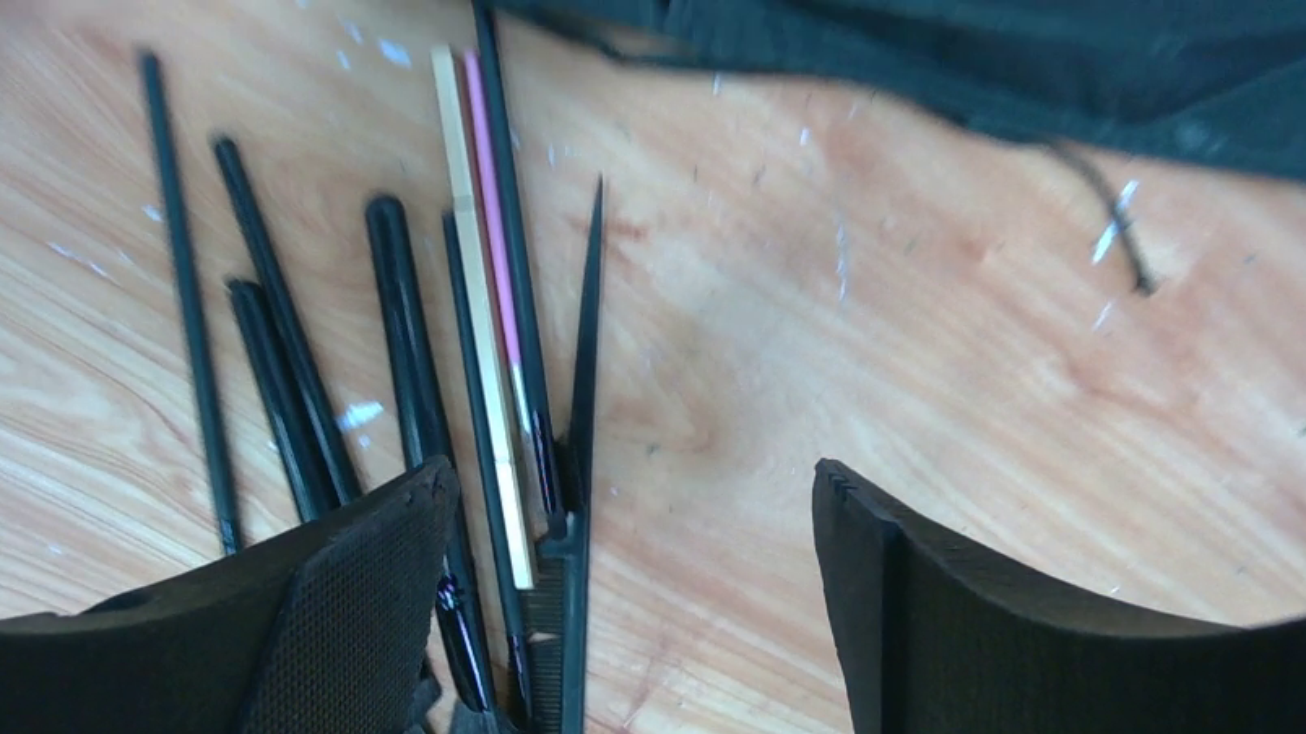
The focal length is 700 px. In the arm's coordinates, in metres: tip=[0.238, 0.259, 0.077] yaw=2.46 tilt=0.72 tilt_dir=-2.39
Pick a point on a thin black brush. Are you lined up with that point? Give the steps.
Thin black brush: pixel (160, 122)
Spot straight below the gripper: (618, 416)
Error right in the image ~ -0.121 m
Error up in the image ~ 0.082 m
Image right, in the arm's axes = (cos(yaw), sin(yaw)) = (cos(2.46), sin(2.46)) = (-0.777, 0.630)
Image up, in the arm's axes = (-sin(yaw), cos(yaw)) = (-0.630, -0.777)
Move = error right * image right + error up * image up = -0.121 * (-0.777, 0.630) + 0.082 * (-0.630, -0.777) = (0.042, -0.140) m
Goal = tip + move = (0.238, 0.259) + (0.042, -0.140) = (0.280, 0.119) m
Distance to move = sqrt(0.042**2 + (-0.140)**2) = 0.146 m
Lined up (within 0.02 m)? 0.146 >= 0.02, so no
